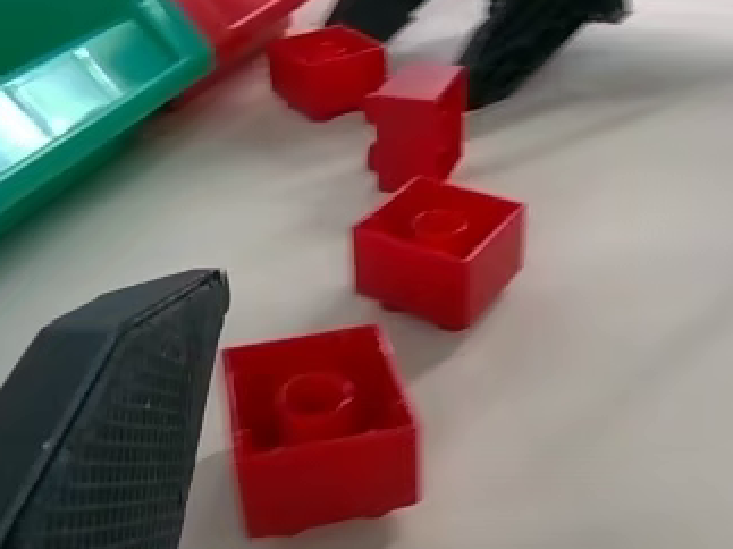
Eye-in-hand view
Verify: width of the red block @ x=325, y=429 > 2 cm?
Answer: yes
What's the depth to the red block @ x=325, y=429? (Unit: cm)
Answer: 15.1 cm
